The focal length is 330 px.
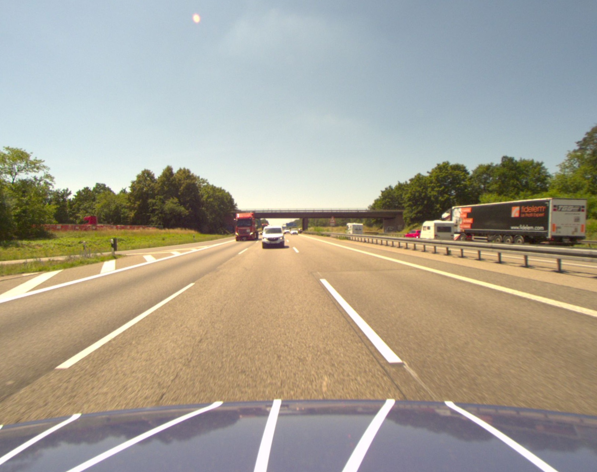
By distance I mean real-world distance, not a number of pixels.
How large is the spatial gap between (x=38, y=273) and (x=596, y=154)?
6768cm

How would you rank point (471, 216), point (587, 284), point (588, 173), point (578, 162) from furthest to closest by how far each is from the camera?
point (578, 162) > point (588, 173) > point (471, 216) > point (587, 284)

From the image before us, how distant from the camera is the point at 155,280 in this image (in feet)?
36.0

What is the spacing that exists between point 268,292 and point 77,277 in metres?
8.31

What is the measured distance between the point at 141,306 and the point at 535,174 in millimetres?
90916

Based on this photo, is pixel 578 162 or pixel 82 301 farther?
pixel 578 162

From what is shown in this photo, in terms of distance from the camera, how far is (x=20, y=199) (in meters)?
30.7

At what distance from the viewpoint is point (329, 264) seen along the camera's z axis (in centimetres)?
1455

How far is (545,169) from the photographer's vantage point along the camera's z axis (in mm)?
82062

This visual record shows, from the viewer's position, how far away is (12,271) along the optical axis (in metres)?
14.2

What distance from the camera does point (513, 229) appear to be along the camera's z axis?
29.3 m

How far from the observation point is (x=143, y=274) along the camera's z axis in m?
12.3

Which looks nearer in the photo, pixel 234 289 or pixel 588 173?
pixel 234 289

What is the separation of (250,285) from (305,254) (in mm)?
10407

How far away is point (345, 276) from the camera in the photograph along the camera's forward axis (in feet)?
36.1

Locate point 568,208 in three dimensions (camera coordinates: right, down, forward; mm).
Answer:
(18507, -1899, 24386)

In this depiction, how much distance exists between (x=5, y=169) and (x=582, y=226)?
45191 mm

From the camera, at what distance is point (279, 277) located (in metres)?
11.0

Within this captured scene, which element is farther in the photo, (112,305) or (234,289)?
(234,289)

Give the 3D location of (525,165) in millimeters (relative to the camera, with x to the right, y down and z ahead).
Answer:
(51978, -16119, 80541)

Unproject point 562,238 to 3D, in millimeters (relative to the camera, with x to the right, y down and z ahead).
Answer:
(18920, 209, 25468)

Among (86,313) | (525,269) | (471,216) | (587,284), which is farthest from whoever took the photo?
(471,216)

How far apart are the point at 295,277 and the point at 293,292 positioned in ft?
7.73
